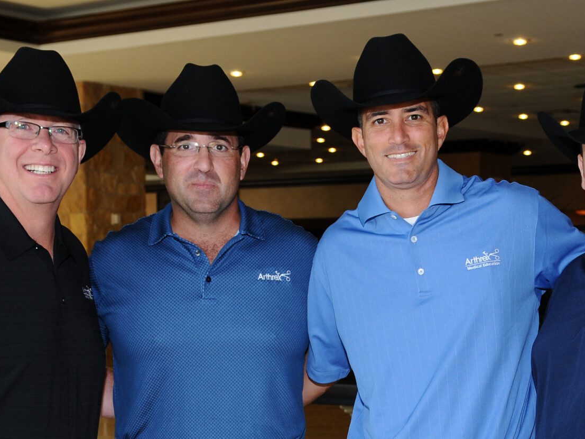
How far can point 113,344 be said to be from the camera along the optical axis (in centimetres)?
263

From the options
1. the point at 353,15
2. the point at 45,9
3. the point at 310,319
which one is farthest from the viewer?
the point at 45,9

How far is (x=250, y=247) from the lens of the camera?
8.72ft

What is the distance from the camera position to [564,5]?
6037 millimetres

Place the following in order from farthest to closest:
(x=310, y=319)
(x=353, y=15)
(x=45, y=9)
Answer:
1. (x=45, y=9)
2. (x=353, y=15)
3. (x=310, y=319)

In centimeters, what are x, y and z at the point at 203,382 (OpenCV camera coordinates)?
(-23, 43, 250)

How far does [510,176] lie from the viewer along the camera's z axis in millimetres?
18219

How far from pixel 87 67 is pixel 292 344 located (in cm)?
641

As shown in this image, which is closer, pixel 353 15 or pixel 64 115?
pixel 64 115

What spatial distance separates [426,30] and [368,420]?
4.72 metres

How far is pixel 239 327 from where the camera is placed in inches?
99.8

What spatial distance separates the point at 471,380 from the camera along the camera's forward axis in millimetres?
2299

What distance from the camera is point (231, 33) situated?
6964 mm

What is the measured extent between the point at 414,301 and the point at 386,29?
460 cm

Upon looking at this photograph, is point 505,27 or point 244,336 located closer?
point 244,336

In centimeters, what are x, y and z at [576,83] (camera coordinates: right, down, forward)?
(306, -147, 1005)

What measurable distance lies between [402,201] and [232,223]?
502 millimetres

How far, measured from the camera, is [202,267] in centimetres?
258

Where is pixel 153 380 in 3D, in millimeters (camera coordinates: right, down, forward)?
(-369, 427, 2529)

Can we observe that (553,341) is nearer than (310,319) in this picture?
Yes

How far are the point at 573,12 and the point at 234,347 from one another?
4.59 metres

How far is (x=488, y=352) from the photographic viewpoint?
7.59 ft

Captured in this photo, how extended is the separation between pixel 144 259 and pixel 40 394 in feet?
1.93
